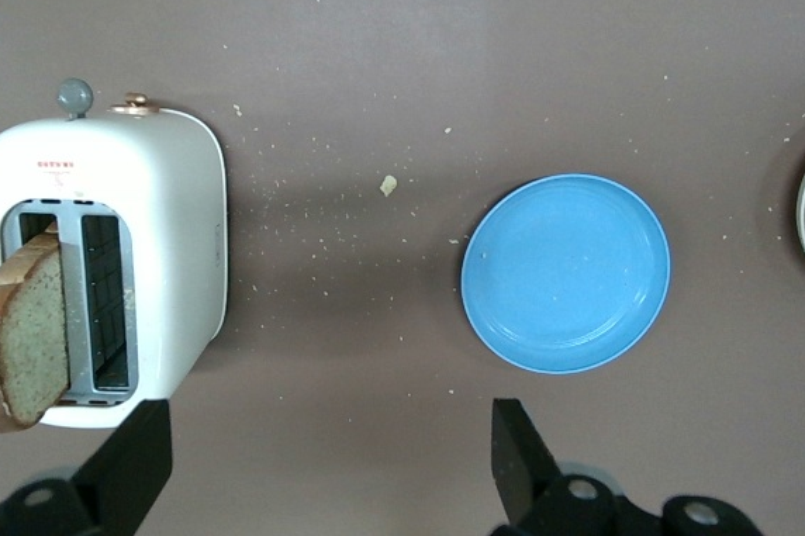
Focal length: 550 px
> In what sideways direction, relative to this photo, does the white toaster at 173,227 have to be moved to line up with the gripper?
Right.
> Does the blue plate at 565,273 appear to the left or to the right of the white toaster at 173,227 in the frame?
Right.
